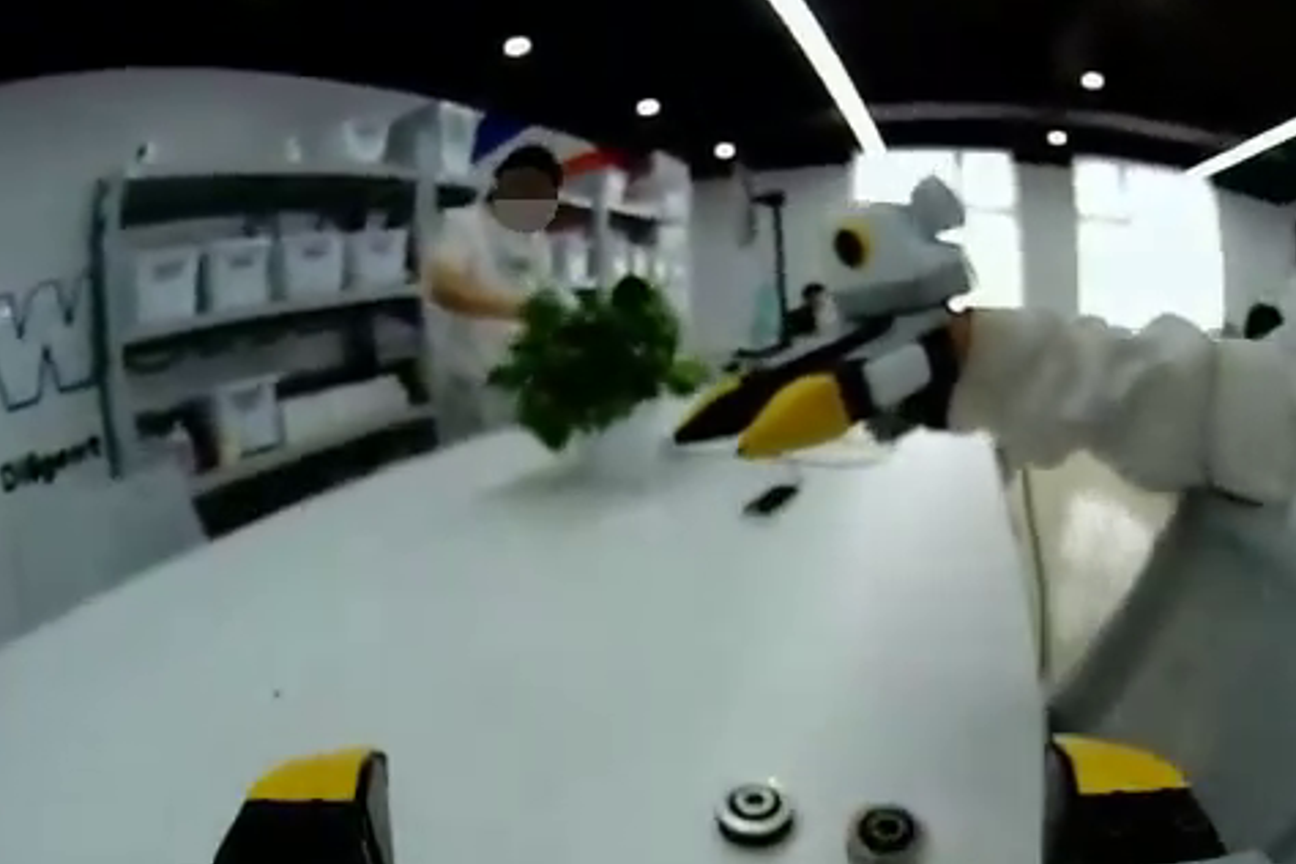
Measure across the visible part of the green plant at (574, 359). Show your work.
Actual span ≈ 29.0 cm
Edges: (503, 390), (674, 318)
Span in pixels = sqrt((674 - 503)^2 + (390 - 318)^2) = 186 px
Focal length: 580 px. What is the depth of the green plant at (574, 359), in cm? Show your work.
Distance = focal length * actual span / span in pixels = 580 * 29.0 / 186 = 90.4 cm
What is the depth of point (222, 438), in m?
1.619
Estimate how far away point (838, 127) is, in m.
4.512
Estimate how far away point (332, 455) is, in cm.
236.9
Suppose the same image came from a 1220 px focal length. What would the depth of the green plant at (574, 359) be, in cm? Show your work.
Distance = focal length * actual span / span in pixels = 1220 * 29.0 / 186 = 190.2 cm
